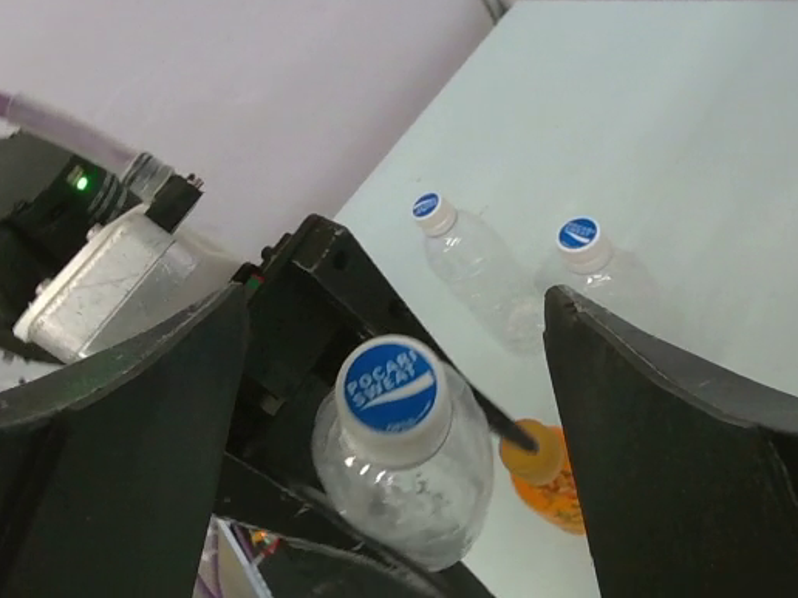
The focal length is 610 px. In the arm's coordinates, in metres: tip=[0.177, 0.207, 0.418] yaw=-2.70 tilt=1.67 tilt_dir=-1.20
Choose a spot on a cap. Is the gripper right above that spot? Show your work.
Cap: at (393, 396)
Where the gripper would land: (437, 342)
Error right in the image ≈ -0.013 m
Error up in the image ≈ -0.011 m
Image right, in the arm's axes = (cos(yaw), sin(yaw)) = (cos(-2.70), sin(-2.70)) = (-0.904, -0.427)
Image up, in the arm's axes = (-sin(yaw), cos(yaw)) = (0.427, -0.904)
Move = error right × image right + error up × image up = -0.013 × (-0.904, -0.427) + (-0.011) × (0.427, -0.904) = (0.007, 0.015) m
New position = tip + move = (0.177, 0.207) + (0.007, 0.015) = (0.184, 0.222) m
Length of the move = √(0.007² + 0.015²) = 0.017 m
Lined up (within 0.02 m)? 0.017 < 0.02, so yes
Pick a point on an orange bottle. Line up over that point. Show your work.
Orange bottle: at (543, 482)
Where the gripper would land: (437, 342)
Error right in the image ≈ -0.075 m, after correcting for the viewing angle (in raw pixels, the point is right of the landing spot)
Error up in the image ≈ 0.078 m, after correcting for the viewing angle (in raw pixels, the point is below the landing spot)
Image right, in the arm's axes = (cos(yaw), sin(yaw)) = (cos(-2.70), sin(-2.70)) = (-0.904, -0.427)
Image up, in the arm's axes = (-sin(yaw), cos(yaw)) = (0.427, -0.904)
Move = error right × image right + error up × image up = -0.075 × (-0.904, -0.427) + 0.078 × (0.427, -0.904) = (0.101, -0.038) m
New position = tip + move = (0.177, 0.207) + (0.101, -0.038) = (0.278, 0.169) m
Length of the move = √(0.101² + (-0.038)²) = 0.108 m
Lined up before moving (within 0.02 m)? 0.108 ≥ 0.02, so no
